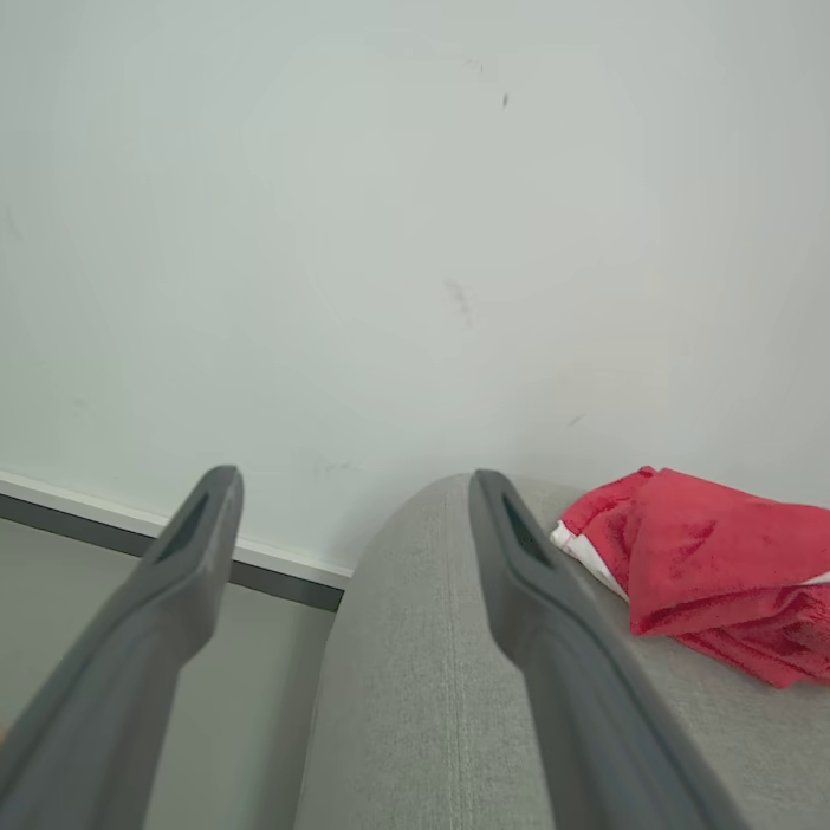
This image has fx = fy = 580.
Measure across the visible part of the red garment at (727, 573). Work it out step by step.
Actual size ≈ 9.2 cm
Endpoints: (699, 651), (756, 497)
Size in the image = √((756 − 699)² + (651 − 497)²) = 164 px
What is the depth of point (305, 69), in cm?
46.5
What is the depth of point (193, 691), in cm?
60.9
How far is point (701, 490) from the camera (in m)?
0.347
